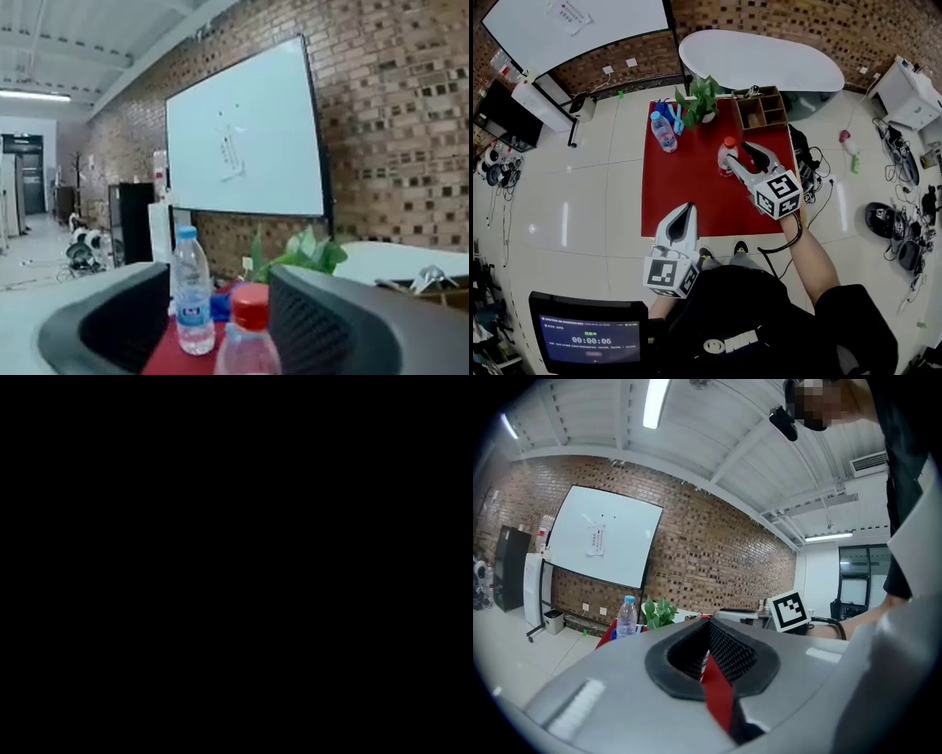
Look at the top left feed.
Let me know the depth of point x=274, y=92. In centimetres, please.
110.2
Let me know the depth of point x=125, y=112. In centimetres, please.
293.1
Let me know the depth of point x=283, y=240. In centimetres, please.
153.7
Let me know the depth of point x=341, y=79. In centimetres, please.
114.9
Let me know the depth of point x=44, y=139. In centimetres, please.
518.1
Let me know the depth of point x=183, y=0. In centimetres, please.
176.1
